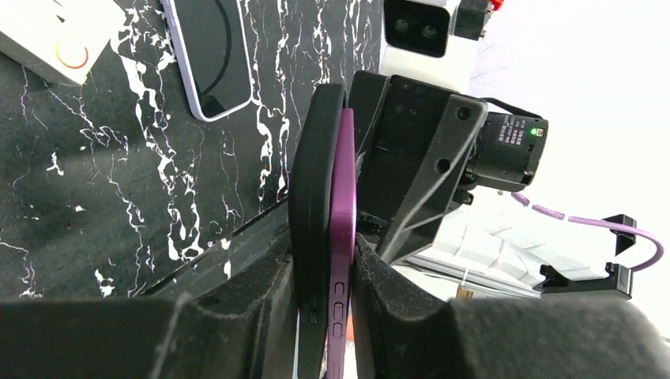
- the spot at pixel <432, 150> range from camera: 201 millimeters
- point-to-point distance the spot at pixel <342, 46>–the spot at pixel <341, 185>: 491 millimeters
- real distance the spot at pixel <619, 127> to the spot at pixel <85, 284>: 769 millimeters
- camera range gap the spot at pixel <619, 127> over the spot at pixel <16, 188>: 369 millimeters
